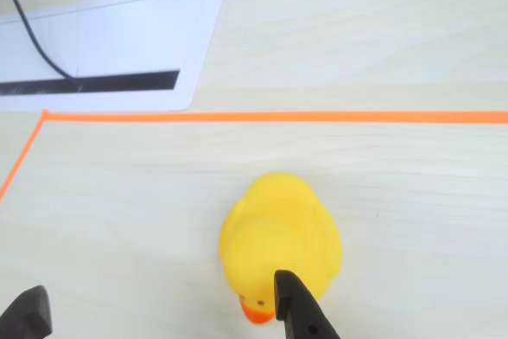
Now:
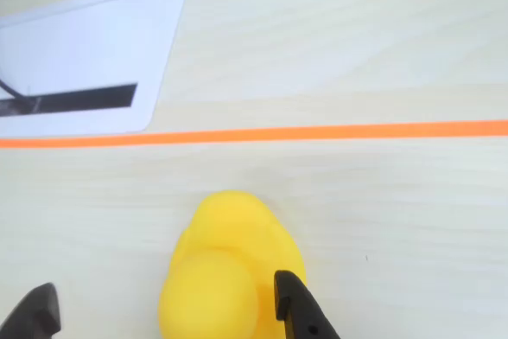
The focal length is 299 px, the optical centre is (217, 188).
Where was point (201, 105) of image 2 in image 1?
[238, 90]
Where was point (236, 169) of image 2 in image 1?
[269, 144]
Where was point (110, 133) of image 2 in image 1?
[153, 112]
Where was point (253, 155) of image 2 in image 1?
[284, 132]
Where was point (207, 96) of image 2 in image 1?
[244, 82]
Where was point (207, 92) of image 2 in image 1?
[244, 79]
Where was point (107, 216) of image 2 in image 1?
[152, 180]
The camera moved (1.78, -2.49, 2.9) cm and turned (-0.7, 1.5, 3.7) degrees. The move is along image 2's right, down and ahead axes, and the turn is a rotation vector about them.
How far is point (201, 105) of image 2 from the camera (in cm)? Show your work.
In image 1: (238, 90)
Lens distortion: small
Corrected for the turn = (238, 90) rotated by (0.7, -1.5, -3.7) degrees = (224, 85)
Shift in x = 224 − 201 = 23 px
Pixels from centre = 224 − 217 = 7 px
Depth = (focal length × move right − pixels from centre × move ahead) / shift = (299 × 1.78 − 7 × 2.9) / 23 = (532.22 − 20.3) / 23 = 511.92 / 23 = 22.3 cm
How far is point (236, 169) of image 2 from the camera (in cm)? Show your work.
In image 1: (269, 144)
Lens distortion: small
Corrected for the turn = (269, 144) rotated by (0.7, -1.5, -3.7) degrees = (258, 137)
Shift in y = 137 − 169 = -32 px
Pixels from centre = 137 − 188 = -51 px
Depth = (focal length × move down − pixels from centre × move ahead) / shift = (299 × (-2.49) − (-51) × 2.9) / (-32) = (-744.51 − (-147.9)) / (-32) = -596.61 / (-32) = 18.6 cm
